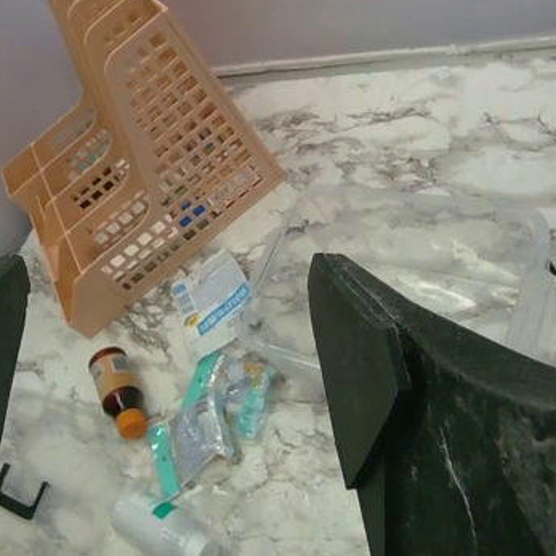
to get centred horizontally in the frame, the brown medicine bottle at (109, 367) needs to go right.
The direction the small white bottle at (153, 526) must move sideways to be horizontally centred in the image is right.
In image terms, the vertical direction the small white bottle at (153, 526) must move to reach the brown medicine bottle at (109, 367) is up.
